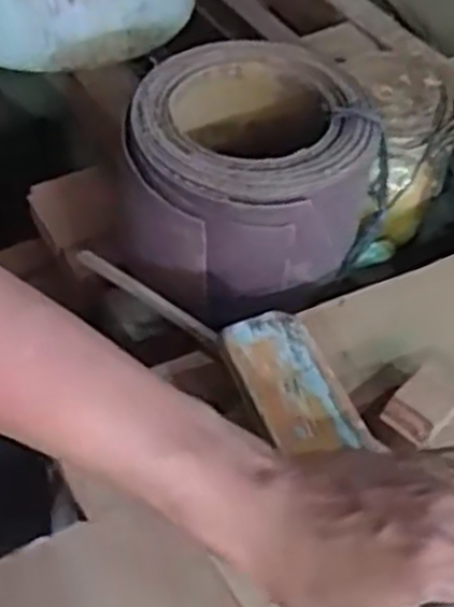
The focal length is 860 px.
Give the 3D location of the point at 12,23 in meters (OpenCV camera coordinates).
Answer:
(-0.182, -0.239, 0.721)

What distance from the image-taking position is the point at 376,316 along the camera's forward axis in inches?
21.03

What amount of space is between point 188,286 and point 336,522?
25.6 centimetres

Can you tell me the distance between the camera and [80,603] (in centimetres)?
41.7

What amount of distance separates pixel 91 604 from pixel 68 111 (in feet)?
3.788

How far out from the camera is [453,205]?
0.690 meters

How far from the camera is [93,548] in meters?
0.432

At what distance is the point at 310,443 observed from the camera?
428mm

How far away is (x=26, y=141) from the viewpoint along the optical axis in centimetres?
153.2

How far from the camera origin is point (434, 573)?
32.5 centimetres

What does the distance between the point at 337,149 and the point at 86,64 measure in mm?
325

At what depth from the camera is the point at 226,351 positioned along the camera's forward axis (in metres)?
0.478

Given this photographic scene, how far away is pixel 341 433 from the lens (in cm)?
43.4

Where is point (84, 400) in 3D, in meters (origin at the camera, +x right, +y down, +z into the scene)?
(-0.056, 0.038, 0.342)

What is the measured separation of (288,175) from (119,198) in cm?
17.6

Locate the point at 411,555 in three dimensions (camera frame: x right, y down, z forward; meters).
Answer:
(0.069, 0.093, 0.326)
